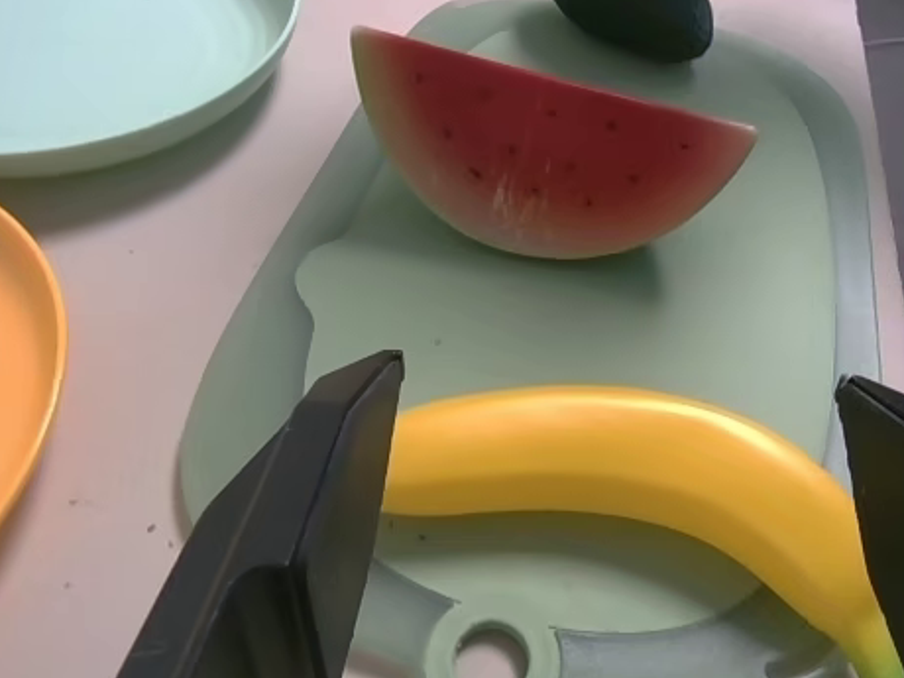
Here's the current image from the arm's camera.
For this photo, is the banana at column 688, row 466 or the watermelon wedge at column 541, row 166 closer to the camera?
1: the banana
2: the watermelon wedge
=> 1: the banana
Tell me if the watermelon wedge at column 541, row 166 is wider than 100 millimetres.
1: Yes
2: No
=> 2: No
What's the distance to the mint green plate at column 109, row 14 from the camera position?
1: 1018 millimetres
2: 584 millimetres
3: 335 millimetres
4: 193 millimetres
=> 3: 335 millimetres
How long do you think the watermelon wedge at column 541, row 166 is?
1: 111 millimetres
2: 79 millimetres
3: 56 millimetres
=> 1: 111 millimetres
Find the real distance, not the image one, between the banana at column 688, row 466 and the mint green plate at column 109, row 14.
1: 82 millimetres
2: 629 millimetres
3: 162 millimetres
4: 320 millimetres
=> 4: 320 millimetres
